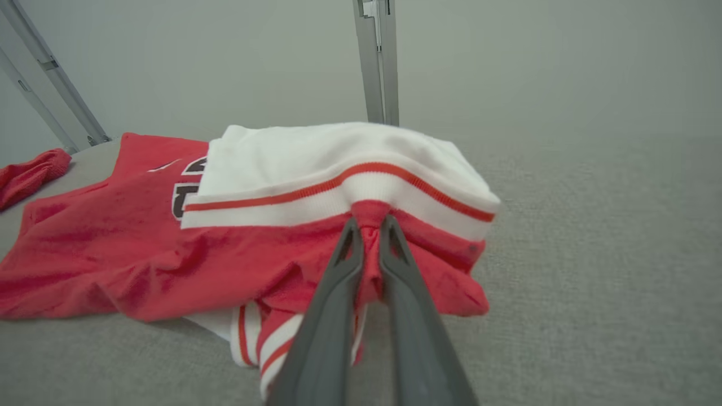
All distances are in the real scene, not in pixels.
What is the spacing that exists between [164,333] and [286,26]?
617 mm

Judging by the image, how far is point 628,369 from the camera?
118mm

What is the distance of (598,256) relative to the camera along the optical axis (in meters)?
0.165

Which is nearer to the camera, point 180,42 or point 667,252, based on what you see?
point 667,252

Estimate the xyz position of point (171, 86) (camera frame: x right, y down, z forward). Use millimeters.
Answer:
(-526, -321, 761)

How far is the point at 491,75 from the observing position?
0.533 m

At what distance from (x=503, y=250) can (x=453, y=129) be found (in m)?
0.494

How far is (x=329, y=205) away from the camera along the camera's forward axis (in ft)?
0.381

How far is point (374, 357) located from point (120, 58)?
1.031 meters

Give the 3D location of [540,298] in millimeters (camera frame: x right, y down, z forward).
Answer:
(97, 52, 150)

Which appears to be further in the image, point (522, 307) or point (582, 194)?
point (582, 194)

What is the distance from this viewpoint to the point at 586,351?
0.127 metres

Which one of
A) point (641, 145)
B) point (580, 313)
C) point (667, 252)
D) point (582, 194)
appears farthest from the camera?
point (641, 145)

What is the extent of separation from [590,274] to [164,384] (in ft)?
0.786

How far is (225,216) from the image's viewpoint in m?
0.133

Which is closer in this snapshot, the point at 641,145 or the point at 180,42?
the point at 641,145

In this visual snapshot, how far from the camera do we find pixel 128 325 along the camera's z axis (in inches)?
6.65

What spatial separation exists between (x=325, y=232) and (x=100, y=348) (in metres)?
0.165

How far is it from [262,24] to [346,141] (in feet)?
2.070

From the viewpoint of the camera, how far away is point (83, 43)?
0.750m

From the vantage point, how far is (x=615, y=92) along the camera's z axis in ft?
1.605

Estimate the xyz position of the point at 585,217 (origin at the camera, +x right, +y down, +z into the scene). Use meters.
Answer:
(0.156, 0.011, 0.191)

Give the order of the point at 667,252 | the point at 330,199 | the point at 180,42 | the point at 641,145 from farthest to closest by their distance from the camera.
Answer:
the point at 180,42
the point at 641,145
the point at 667,252
the point at 330,199
